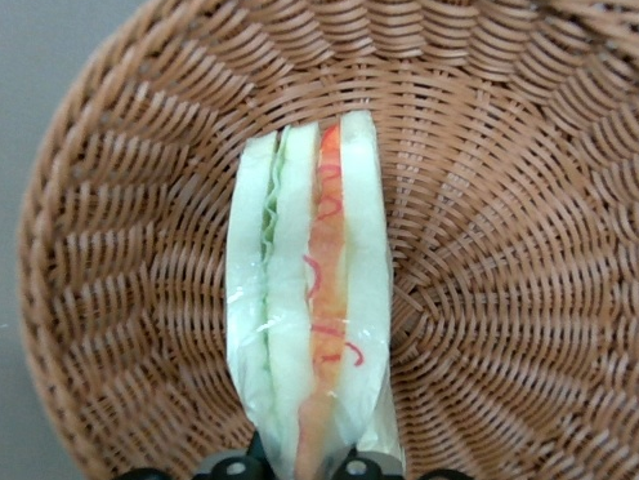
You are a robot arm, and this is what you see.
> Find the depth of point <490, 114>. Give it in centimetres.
21.0
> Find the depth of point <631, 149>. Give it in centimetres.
18.6
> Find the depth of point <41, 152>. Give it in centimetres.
19.3
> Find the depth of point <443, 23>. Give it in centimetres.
18.8
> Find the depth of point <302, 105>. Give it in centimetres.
21.7
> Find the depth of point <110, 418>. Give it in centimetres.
22.7
